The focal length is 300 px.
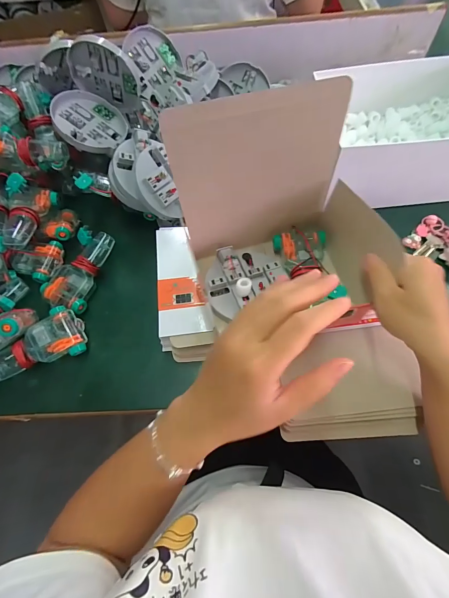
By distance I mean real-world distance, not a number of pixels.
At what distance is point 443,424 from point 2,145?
0.63 m

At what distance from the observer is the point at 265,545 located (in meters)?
0.19

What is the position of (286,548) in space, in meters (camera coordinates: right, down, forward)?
(0.039, 0.157, 0.188)

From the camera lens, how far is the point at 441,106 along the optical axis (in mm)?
500

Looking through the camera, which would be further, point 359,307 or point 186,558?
point 359,307

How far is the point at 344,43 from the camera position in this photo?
1.732 ft

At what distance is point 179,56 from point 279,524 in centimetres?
66.3

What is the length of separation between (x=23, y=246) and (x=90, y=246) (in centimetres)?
8.4

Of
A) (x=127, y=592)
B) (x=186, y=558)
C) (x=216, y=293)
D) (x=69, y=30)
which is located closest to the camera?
(x=127, y=592)

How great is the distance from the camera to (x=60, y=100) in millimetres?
449

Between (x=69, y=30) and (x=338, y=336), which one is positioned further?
(x=69, y=30)

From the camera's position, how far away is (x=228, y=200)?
34.6 centimetres

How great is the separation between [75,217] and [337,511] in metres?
0.50

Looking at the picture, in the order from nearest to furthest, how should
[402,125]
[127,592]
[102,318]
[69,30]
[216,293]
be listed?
[127,592] < [216,293] < [102,318] < [402,125] < [69,30]

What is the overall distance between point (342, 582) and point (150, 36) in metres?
0.70

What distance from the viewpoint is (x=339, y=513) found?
0.21m

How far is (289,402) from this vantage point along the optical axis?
0.696 ft

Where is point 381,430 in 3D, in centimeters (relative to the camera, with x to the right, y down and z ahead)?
(17.5, 14.7, 33.5)

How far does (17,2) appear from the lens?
115.4 centimetres

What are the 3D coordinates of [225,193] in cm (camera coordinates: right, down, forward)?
(0.1, -11.9, 33.9)

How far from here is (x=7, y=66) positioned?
528mm

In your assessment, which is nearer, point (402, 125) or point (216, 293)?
point (216, 293)

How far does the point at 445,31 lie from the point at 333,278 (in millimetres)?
1804
